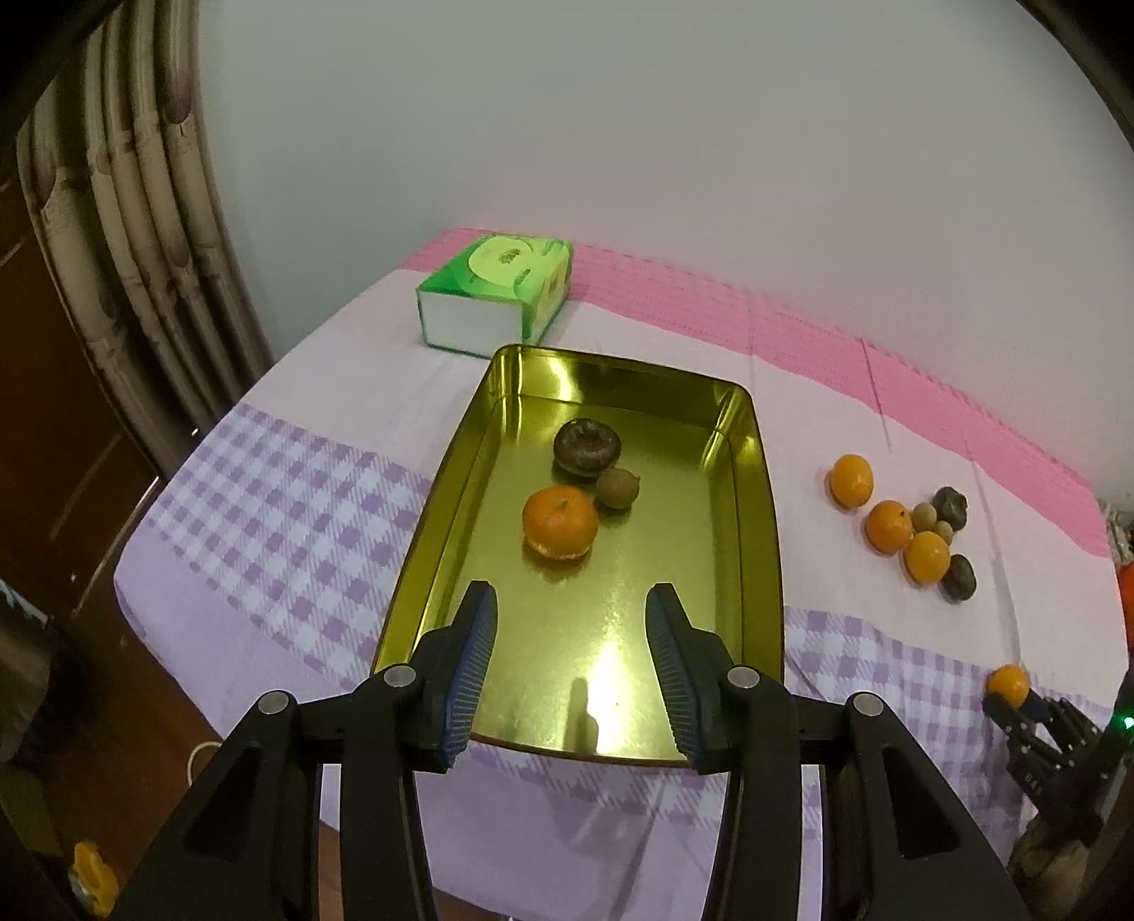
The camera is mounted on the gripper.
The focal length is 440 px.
### Would the tangerine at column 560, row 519 turn out narrow enough for fingers spreading to 9 centimeters? Answer yes or no.
Yes

### Answer down or up: on screen, which way is the tangerine from the glossy gold metal tray at column 573, row 682?
Up

### To reach the dark brown fruit at column 588, row 445 in this image, which way should the glossy gold metal tray at column 573, row 682 go vertically?
Up

### Does the dark brown fruit at column 588, row 445 measure under 2.5 centimeters across? Answer yes or no.
No

